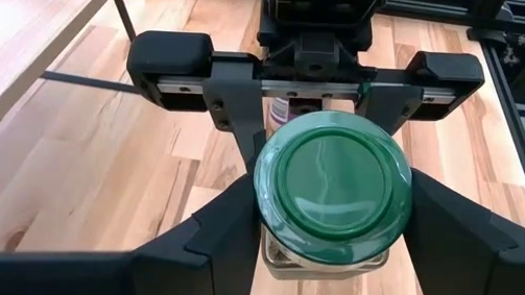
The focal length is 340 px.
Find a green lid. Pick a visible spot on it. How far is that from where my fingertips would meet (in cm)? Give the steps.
Where the fingertips would meet: at (328, 189), depth: about 11.0 cm
Green lid: at (332, 170), depth: about 9.2 cm
Forward = object depth - fingertip depth = 9.2 - 11.0 = -1.8 cm
Right of the fingertips: about 0.0 cm
Down from the fingertips: about -0.8 cm
Distance = sqrt(forward^2 + right^2 + down^2) = sqrt((-1.8)^2 + 0.0^2 + (-0.8)^2) = 2.0 cm
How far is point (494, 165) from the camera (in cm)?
39.1
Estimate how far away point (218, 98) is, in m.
0.170
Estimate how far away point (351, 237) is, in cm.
8.5
